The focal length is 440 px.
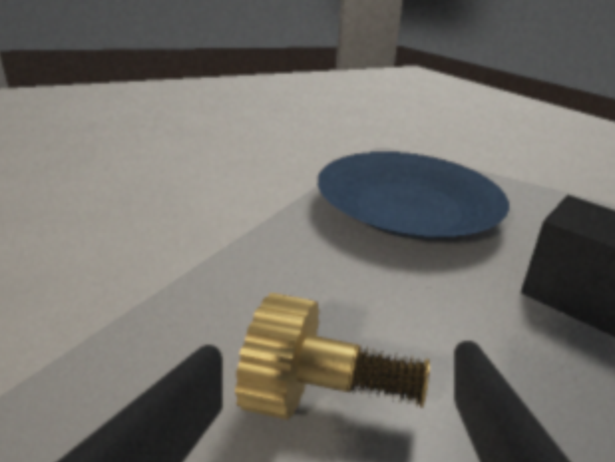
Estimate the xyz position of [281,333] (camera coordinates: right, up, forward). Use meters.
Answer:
(-0.009, -0.039, 0.174)

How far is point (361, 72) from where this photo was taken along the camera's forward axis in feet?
2.86

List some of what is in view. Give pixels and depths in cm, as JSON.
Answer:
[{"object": "bolt", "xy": [313, 361], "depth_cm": 18.2}, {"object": "plate", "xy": [412, 194], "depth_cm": 37.8}]

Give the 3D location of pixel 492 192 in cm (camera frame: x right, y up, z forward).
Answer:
(15.8, 3.3, 35.3)

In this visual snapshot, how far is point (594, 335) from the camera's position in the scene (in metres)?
0.24

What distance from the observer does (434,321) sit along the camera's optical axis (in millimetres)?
246

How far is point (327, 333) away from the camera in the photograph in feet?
0.78

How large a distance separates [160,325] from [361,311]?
0.346 ft

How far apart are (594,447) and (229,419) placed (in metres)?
0.16

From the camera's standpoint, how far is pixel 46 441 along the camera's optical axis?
0.626 ft

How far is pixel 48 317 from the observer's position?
0.828 ft

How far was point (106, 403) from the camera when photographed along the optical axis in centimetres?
20.5

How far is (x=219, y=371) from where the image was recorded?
0.13m
